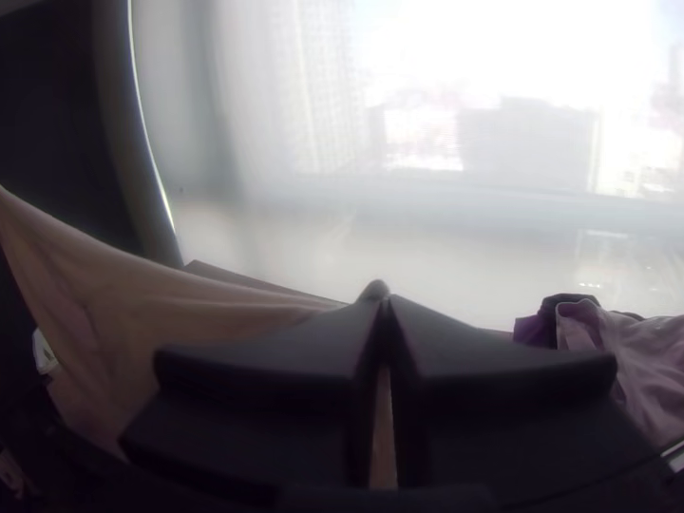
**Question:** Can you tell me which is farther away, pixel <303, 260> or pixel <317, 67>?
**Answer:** Looks like pixel <303, 260>.

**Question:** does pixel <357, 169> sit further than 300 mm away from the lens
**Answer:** Yes.

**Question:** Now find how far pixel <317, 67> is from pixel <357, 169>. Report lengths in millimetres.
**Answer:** I get 238 mm.

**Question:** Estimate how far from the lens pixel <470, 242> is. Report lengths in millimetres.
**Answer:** I'd estimate 629 mm.

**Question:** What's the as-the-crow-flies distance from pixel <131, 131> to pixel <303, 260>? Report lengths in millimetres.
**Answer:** Roughly 1008 mm in a straight line.

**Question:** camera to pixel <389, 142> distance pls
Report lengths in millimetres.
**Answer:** Roughly 612 mm.

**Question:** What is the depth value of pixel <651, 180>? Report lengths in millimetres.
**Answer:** The depth is 372 mm.

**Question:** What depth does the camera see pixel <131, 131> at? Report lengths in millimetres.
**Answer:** 1135 mm, roughly.

